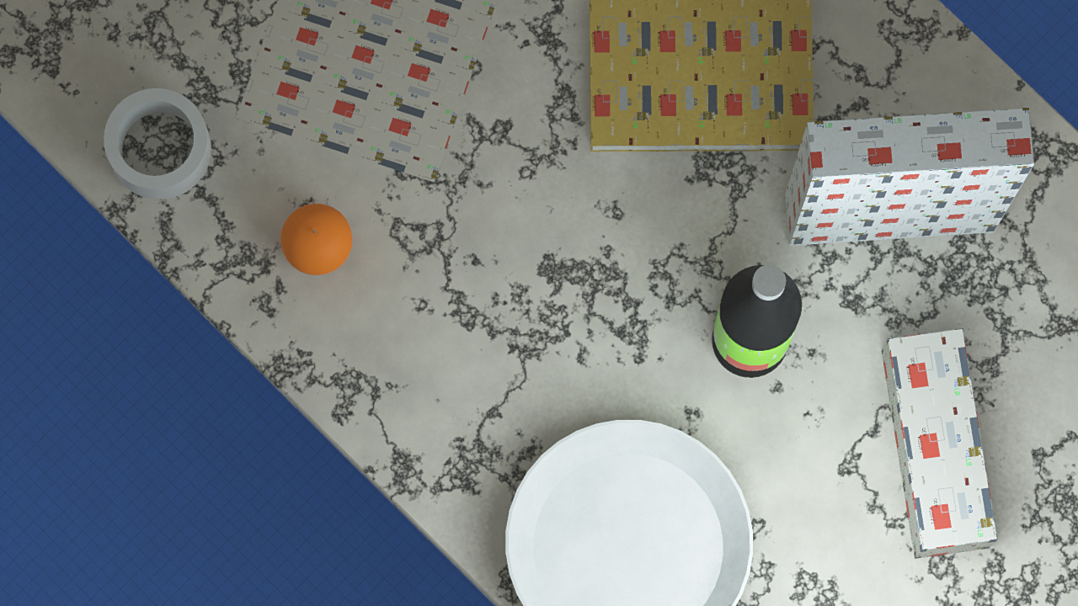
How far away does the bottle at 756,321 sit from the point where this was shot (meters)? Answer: I'd say 3.41m.
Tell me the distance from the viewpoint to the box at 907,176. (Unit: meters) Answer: About 3.37m from the camera.
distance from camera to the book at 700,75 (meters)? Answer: About 3.65m.
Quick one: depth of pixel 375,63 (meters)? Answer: Maybe 3.68m.
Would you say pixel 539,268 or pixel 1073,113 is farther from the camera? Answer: Pixel 1073,113 is further.
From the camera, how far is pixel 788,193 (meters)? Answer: That's 3.61m.
